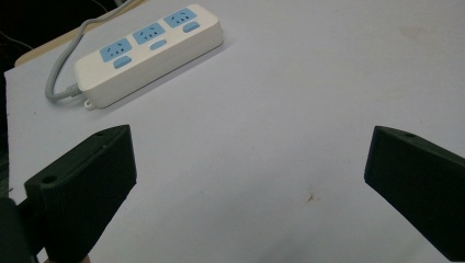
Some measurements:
Turning the picture a quarter turn clockwise, is the blue button at (192,24) then below or above the white power strip? below
If a person has spotted the white power strip, is looking leftward in the picture the right advice for finding the blue button at (192,24)? no
If the screen darkens row by row starting at the top, which of the white power strip or the blue button at (192,24) goes dark first? the blue button
Cropping in from just one edge, from which edge, top or bottom, would the white power strip survive longer than the blue button at (192,24)? top
